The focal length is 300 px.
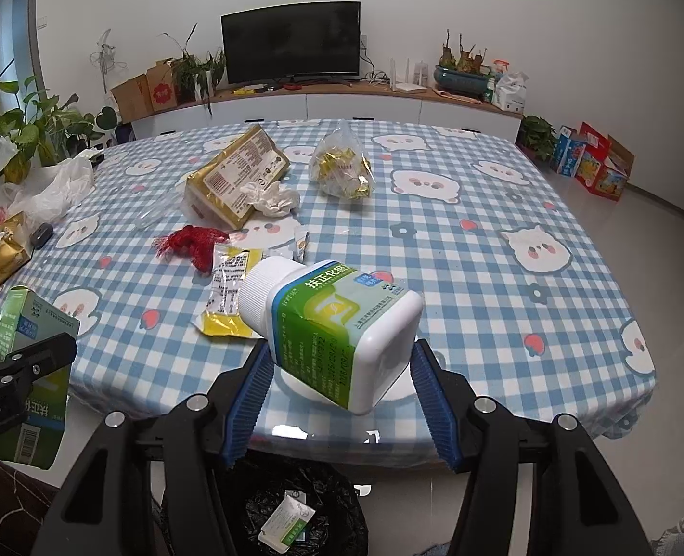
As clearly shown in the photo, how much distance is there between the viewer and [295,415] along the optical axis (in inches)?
7.53

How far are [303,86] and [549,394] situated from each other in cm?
160.4

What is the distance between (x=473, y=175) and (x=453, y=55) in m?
1.340

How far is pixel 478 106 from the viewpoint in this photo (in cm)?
121.5

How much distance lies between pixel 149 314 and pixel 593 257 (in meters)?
0.542

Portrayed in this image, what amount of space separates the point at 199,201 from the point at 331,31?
4.599ft

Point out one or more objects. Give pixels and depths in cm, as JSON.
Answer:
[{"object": "medicine bottle", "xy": [338, 330], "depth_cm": 8.7}, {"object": "black-lined bin", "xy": [338, 503], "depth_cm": 31.9}]

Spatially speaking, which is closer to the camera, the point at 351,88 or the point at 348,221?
the point at 348,221

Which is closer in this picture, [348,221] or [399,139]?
[348,221]

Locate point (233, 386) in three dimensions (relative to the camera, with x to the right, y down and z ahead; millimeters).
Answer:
(-33, 33, 81)

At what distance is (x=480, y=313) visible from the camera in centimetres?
24.9

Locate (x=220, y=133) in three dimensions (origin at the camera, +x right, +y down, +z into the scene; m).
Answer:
(-0.267, -0.315, 0.556)

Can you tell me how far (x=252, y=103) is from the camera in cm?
128.8

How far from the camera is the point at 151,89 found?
1152 millimetres

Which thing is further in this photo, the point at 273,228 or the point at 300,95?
the point at 300,95

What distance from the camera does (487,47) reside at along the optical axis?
1120 mm

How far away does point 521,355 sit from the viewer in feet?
0.712

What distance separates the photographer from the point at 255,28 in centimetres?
107.2
